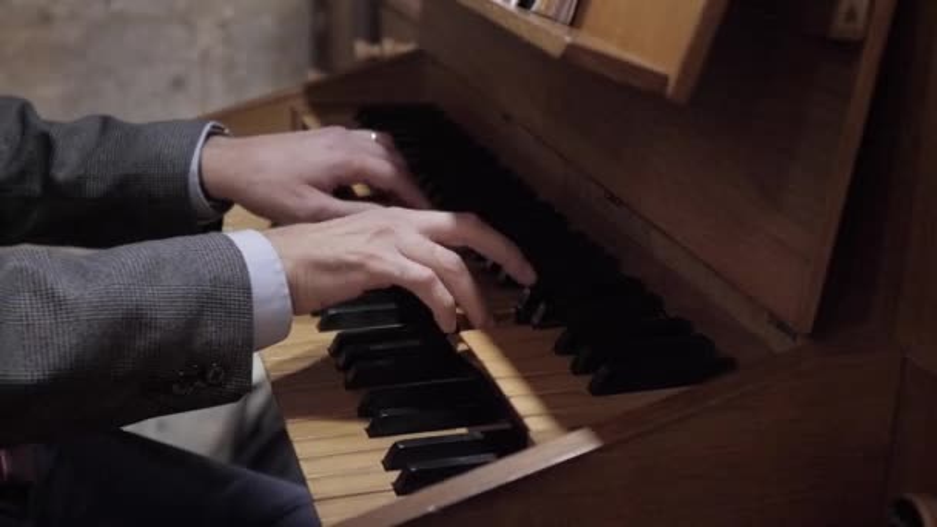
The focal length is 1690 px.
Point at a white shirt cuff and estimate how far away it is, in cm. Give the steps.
Pixel: (265, 288)
Edges: (253, 231), (278, 341)
Apparent size = sqrt((278 - 253)^2 + (341 - 231)^2) = 113 px
Actual size ≈ 6.7 cm
Depth = focal length * actual size / apparent size = 1690 * 6.7 / 113 = 100.2 cm
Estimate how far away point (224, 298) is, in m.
0.991
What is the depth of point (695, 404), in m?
0.888
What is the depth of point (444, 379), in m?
1.028
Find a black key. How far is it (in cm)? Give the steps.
Pixel: (657, 373)
Edges: (589, 382), (734, 362)
Apparent size = sqrt((734 - 589)^2 + (382 - 362)^2) = 146 px
Actual size ≈ 8.3 cm
Depth = focal length * actual size / apparent size = 1690 * 8.3 / 146 = 96.1 cm
